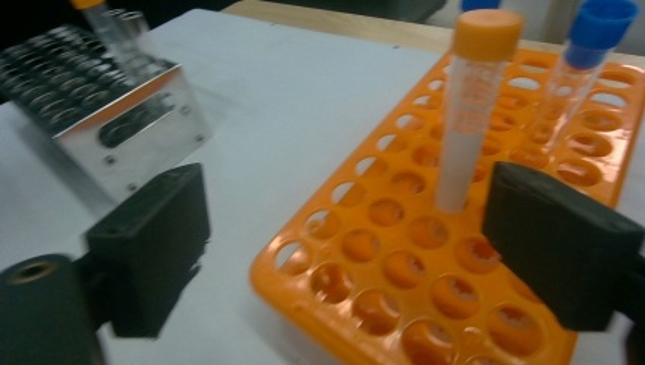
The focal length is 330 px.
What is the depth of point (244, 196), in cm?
25.4
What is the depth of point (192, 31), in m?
0.50
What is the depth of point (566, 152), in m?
0.17
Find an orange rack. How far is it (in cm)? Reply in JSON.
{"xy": [379, 269], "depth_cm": 14.4}
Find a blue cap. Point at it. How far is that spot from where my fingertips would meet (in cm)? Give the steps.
Where the fingertips would meet: at (348, 201), depth: about 11.2 cm
Blue cap: at (606, 17), depth: about 10.9 cm
Ahead = object depth - fingertip depth = 10.9 - 11.2 = -0.3 cm
Right of the fingertips: about 8.5 cm
Down from the fingertips: about -6.1 cm
Total distance = sqrt(ahead^2 + right^2 + down^2) = sqrt((-0.3)^2 + 8.5^2 + (-6.1)^2) = 10.5 cm
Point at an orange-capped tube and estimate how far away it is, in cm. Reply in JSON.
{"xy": [489, 26], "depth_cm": 10.3}
